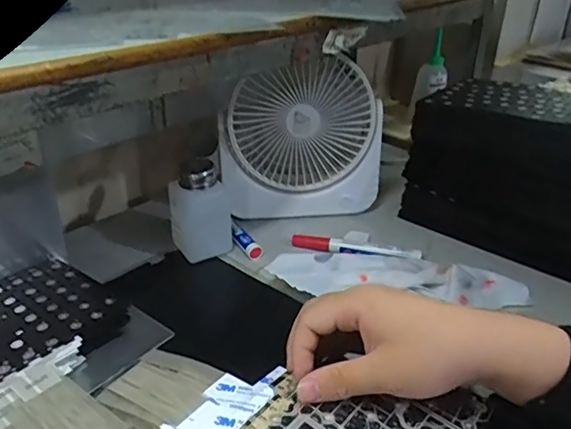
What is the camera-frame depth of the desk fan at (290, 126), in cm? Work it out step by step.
Edge pixels: (308, 60), (308, 216)
Actual size across the line of sight: about 18.2 cm
Apparent size = 216 - 60 = 156 px
Focal length: about 520 px
Depth = focal length * actual size / apparent size = 520 * 18.2 / 156 = 60.7 cm
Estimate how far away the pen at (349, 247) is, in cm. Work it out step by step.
Edge pixels: (290, 240), (392, 252)
Actual size across the line of sight: about 11.1 cm
Apparent size = sqrt((392 - 290)^2 + (252 - 240)^2) = 103 px
Depth = focal length * actual size / apparent size = 520 * 11.1 / 103 = 56.0 cm
